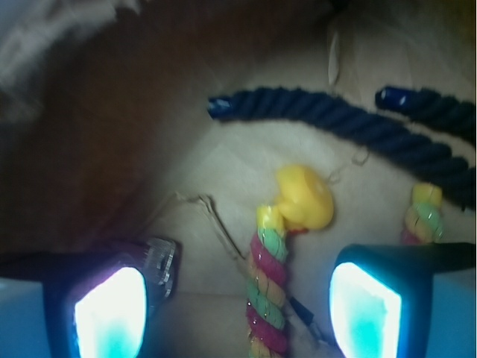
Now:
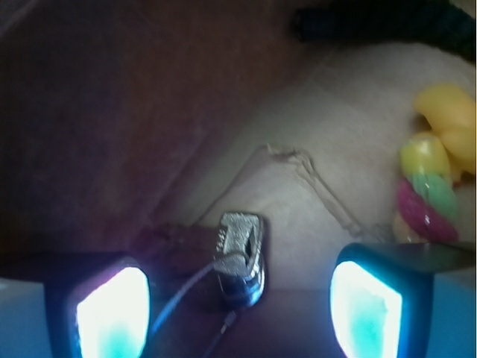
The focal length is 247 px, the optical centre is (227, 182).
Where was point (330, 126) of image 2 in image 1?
[230, 178]
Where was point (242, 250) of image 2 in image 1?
[158, 264]
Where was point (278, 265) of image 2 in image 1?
[183, 275]
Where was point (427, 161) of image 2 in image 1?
[266, 220]
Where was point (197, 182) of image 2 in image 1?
[134, 210]
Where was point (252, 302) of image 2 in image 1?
[163, 299]
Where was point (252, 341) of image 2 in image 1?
[162, 327]
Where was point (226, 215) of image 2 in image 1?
[151, 238]
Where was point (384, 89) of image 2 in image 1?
[270, 155]
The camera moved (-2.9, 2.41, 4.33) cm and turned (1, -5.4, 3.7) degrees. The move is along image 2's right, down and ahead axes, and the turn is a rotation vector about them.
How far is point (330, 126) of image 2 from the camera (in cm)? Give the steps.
Same point in image 1: (230, 178)
Lens distortion: small
Without the rotation = (230, 178) rotated by (-1, 5.4, -3.7) degrees = (253, 181)
Disparity in x = 253 − 330 = -77 px
Pixels from centre = 253 − 227 = 26 px
Depth = (focal length × move right − pixels from centre × move ahead) ÷ disparity = (247 × (-2.9) − 26 × 4.33) ÷ (-77) = (-716.3 − 112.58) ÷ (-77) = -828.88 ÷ (-77) = 10.8 cm
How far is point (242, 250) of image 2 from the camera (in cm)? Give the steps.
Same point in image 1: (158, 264)
Lens distortion: small
Without the rotation = (158, 264) rotated by (-1, 5.4, -3.7) degrees = (188, 271)
Disparity in x = 188 − 242 = -54 px
Pixels from centre = 188 − 227 = -39 px
Depth = (focal length × move right − pixels from centre × move ahead) ÷ disparity = (247 × (-2.9) − (-39) × 4.33) ÷ (-54) = (-716.3 − (-168.87)) ÷ (-54) = -547.43 ÷ (-54) = 10.1 cm
